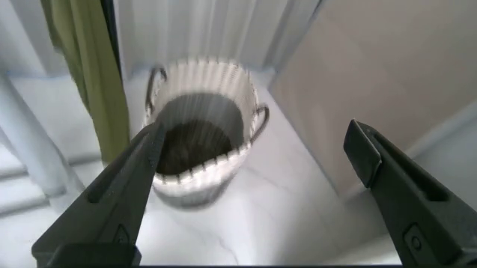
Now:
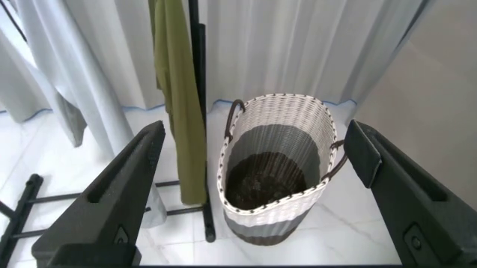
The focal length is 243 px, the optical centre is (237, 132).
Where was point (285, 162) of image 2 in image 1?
[212, 129]
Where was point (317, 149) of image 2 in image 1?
[241, 115]
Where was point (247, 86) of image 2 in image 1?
[170, 48]
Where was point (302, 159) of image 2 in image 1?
[228, 126]
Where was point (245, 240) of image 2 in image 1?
[175, 208]
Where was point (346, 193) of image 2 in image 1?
[268, 154]
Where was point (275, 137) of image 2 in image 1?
[200, 106]
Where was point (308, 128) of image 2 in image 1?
[232, 96]
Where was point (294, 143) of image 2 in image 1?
[220, 111]
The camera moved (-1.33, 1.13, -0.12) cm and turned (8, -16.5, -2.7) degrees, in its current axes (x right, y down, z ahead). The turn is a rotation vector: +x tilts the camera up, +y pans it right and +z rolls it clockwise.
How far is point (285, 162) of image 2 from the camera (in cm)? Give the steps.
In image 1: (212, 129)
Lens distortion: small
Corrected for the turn = (212, 129) rotated by (-8, 16.5, 2.7) degrees = (282, 164)
Disparity in x = 282 - 285 = -3 px, too small to triangulate
Depth ≈ 109.0 cm
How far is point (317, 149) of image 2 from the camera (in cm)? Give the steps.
In image 1: (241, 115)
Lens distortion: small
Corrected for the turn = (241, 115) rotated by (-8, 16.5, 2.7) degrees = (313, 151)
Disparity in x = 313 - 317 = -4 px, too small to triangulate
Depth ≈ 92.4 cm
